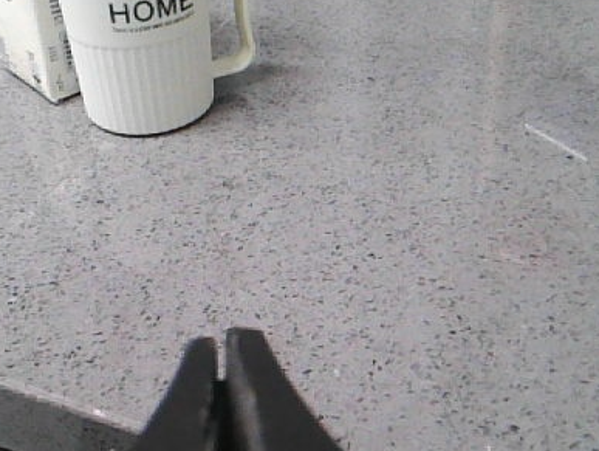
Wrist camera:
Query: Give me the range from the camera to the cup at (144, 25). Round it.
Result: ~37 centimeters
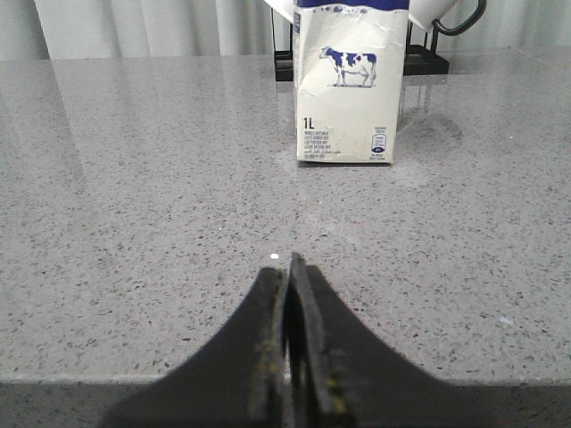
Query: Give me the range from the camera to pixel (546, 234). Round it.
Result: ~25 centimeters
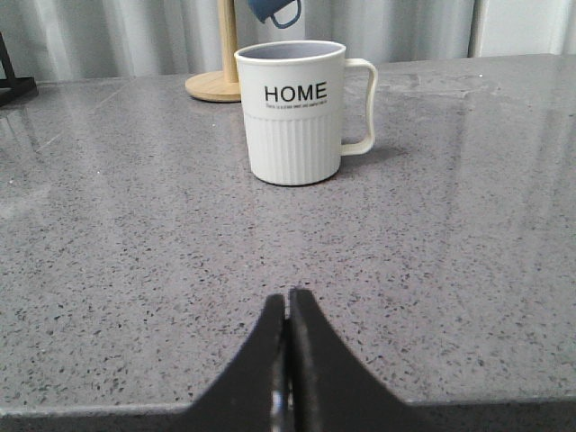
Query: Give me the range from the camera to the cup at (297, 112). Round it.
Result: ~32 centimeters
